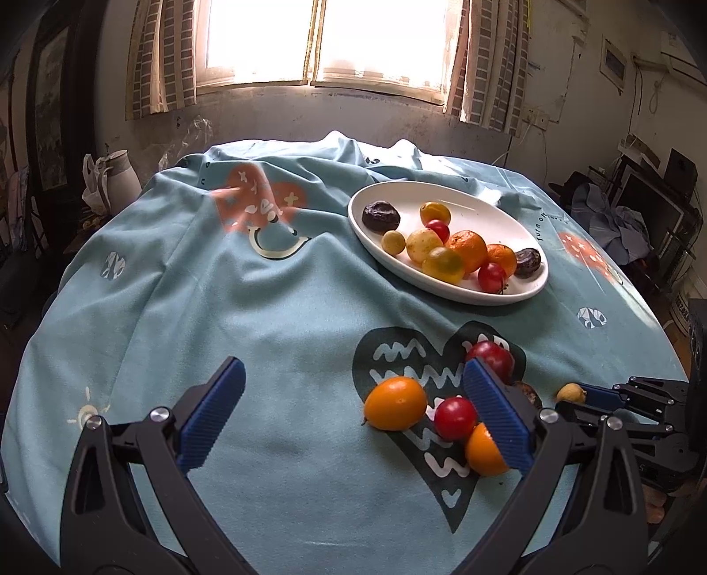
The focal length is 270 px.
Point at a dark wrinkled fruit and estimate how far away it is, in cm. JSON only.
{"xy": [381, 218], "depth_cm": 30.1}
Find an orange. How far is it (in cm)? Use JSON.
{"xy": [482, 454], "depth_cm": 12.3}
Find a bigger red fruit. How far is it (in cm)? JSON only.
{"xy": [497, 358], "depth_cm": 16.8}
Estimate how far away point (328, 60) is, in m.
0.781
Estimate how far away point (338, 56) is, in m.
0.772
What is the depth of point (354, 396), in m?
0.173
